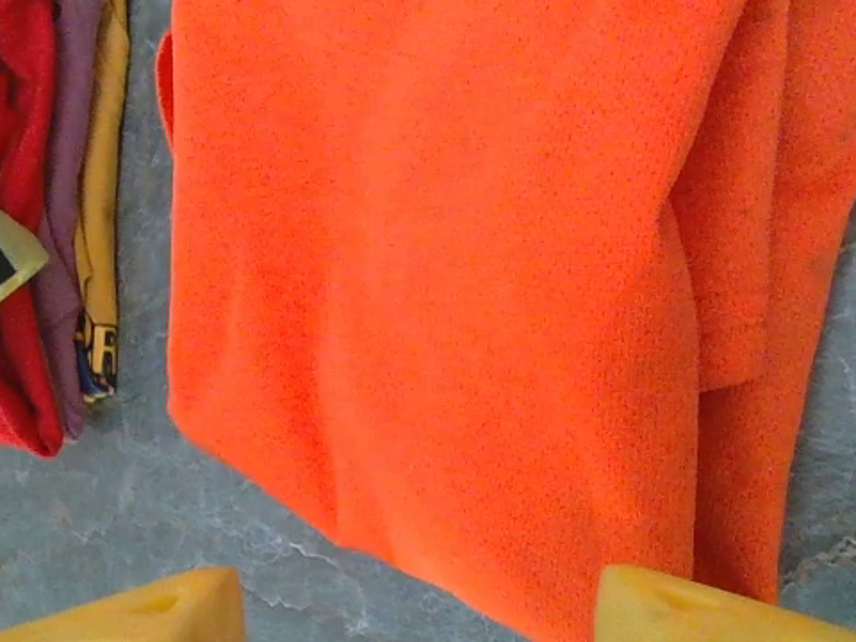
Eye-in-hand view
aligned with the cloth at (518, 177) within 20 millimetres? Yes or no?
No.
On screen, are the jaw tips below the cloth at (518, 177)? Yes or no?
Yes.
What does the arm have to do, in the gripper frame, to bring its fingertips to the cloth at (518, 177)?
18 millimetres right / 43 millimetres up / 60 millimetres forward.
